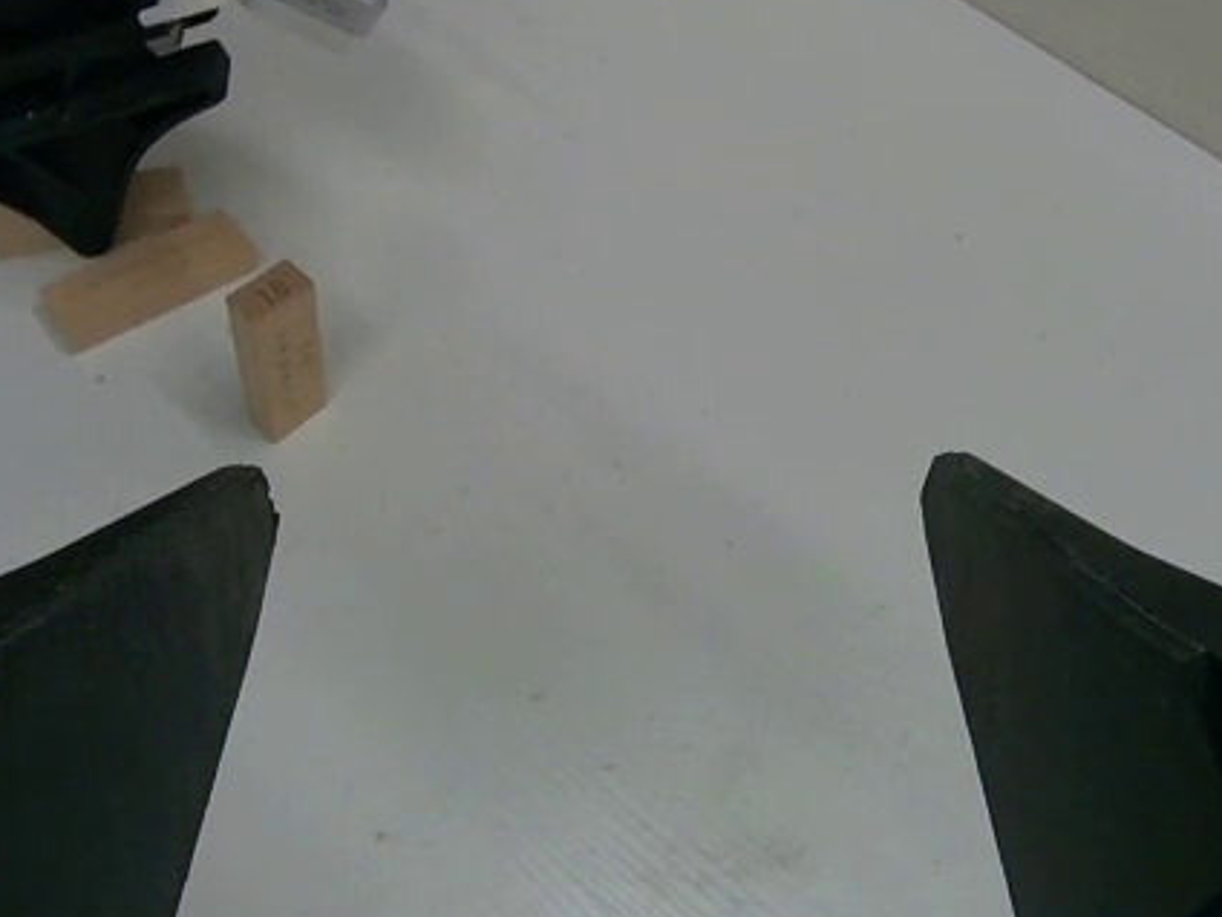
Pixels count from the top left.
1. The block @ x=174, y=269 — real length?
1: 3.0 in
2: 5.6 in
1
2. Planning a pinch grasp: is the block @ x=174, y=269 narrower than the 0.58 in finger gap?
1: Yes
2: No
2
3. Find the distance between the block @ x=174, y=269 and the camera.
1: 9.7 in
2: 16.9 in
2
